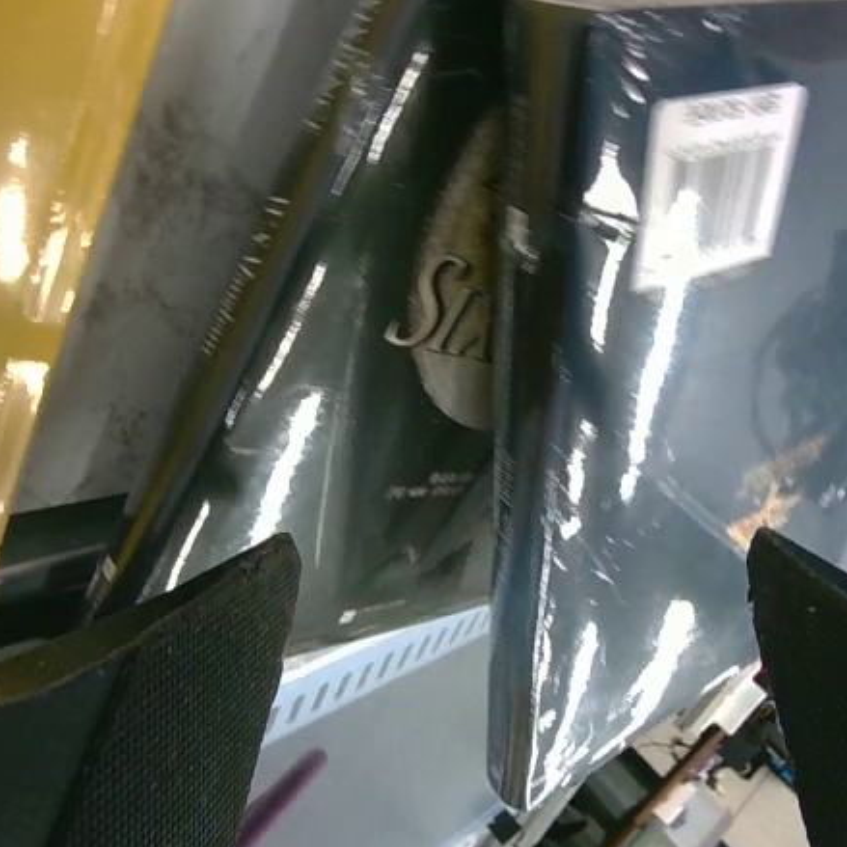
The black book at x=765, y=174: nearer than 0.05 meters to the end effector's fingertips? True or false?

false

